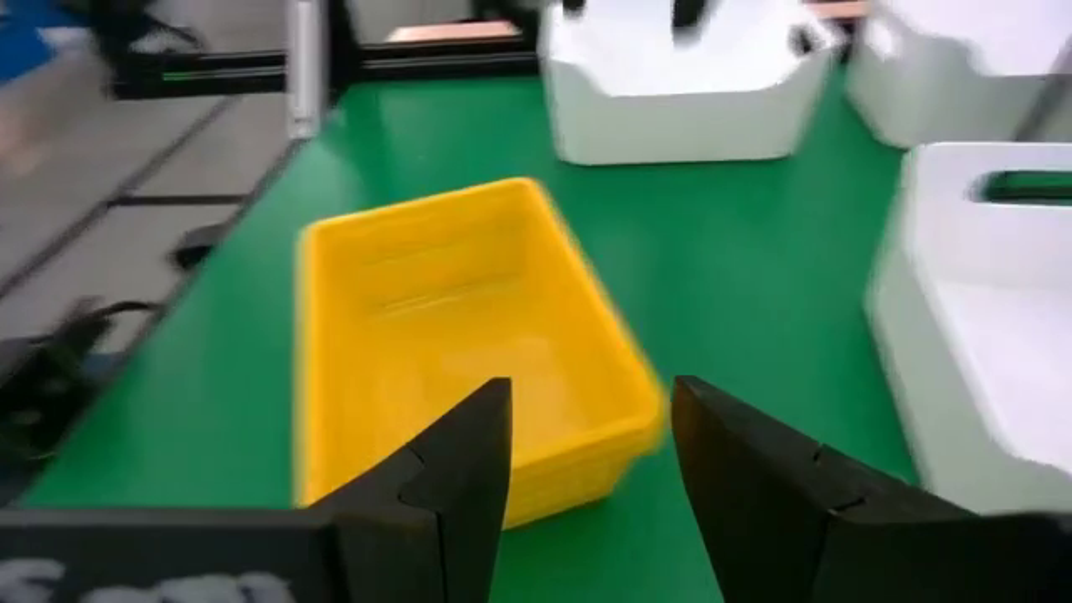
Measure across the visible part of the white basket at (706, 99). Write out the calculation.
Real span ≈ 18.1 cm
Edges: (546, 82), (823, 82)
Apparent span = 823 − 546 = 277 px
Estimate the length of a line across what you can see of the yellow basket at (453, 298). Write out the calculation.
Real span ≈ 12.9 cm
Edges: (302, 348), (640, 356)
Apparent span = √((640 − 302)² + (356 − 348)²) = 338 px
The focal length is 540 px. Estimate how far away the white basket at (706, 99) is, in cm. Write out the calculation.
Depth = focal length × real span / apparent span = 540 × 18.1 / 277 = 35.3 cm
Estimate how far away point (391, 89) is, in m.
0.534
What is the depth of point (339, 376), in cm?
22.8
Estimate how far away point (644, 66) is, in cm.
45.2
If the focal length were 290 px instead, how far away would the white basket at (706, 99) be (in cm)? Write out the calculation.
Depth = focal length × real span / apparent span = 290 × 18.1 / 277 = 18.9 cm
